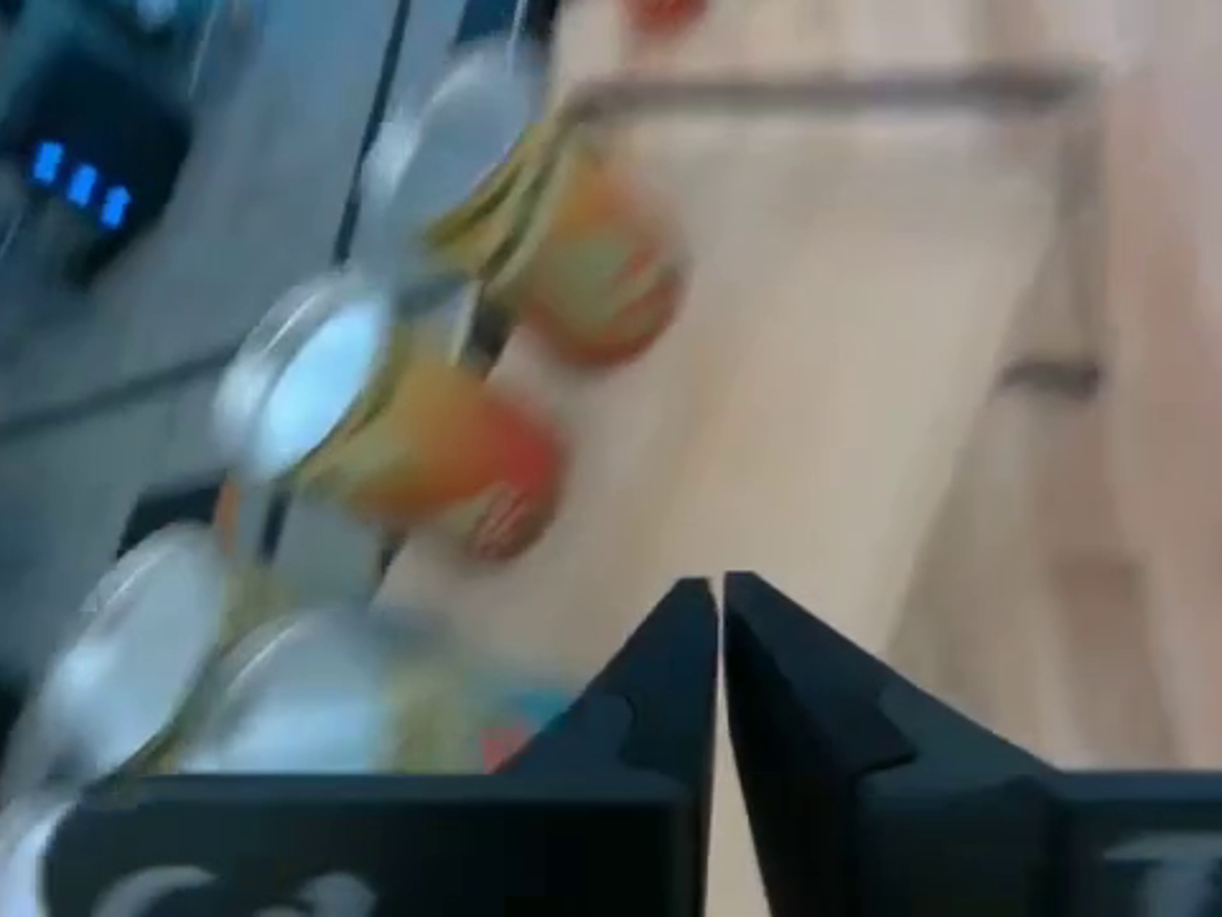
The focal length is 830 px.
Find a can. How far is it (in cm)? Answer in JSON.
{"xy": [357, 419], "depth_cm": 23.0}
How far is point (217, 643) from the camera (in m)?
0.222
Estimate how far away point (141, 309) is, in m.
2.922
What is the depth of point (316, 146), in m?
2.755
